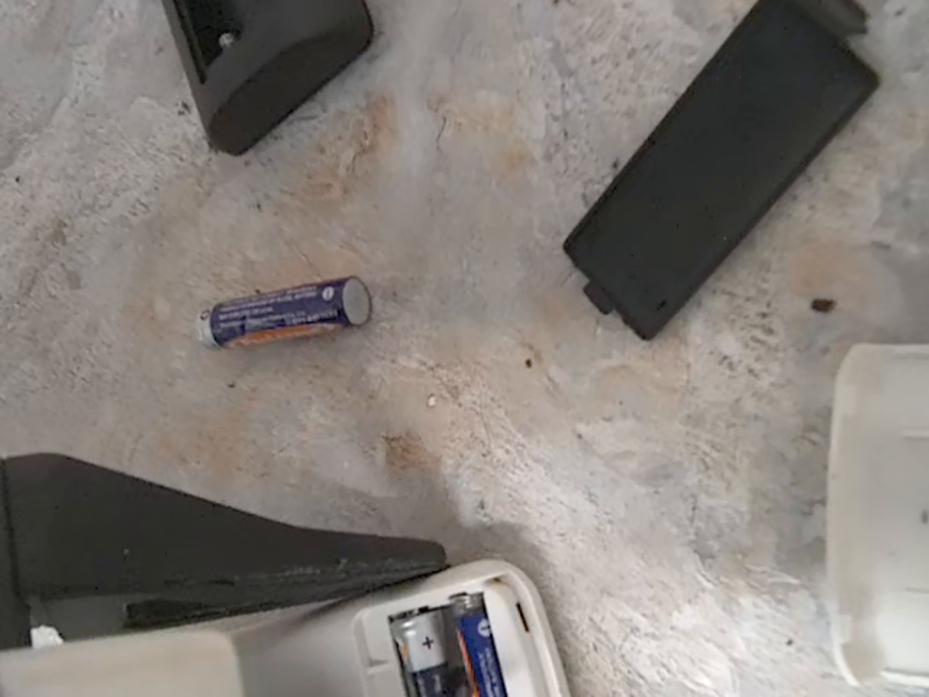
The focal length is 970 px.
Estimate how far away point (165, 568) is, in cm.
15.2
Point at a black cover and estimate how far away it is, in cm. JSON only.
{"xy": [777, 92], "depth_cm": 15.9}
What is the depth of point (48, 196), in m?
0.262
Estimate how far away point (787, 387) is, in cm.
16.2
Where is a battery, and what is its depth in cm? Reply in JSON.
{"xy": [313, 309], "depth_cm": 20.3}
